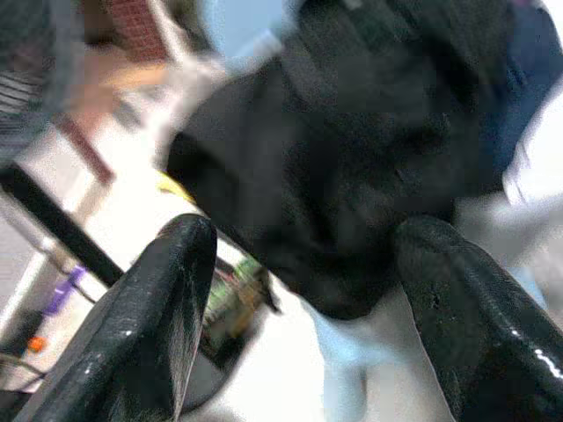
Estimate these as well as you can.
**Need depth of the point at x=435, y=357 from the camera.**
3.1 in

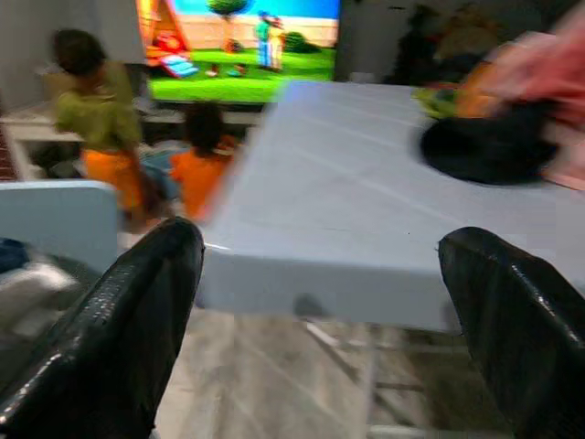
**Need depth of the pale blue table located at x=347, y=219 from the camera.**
8.8 in

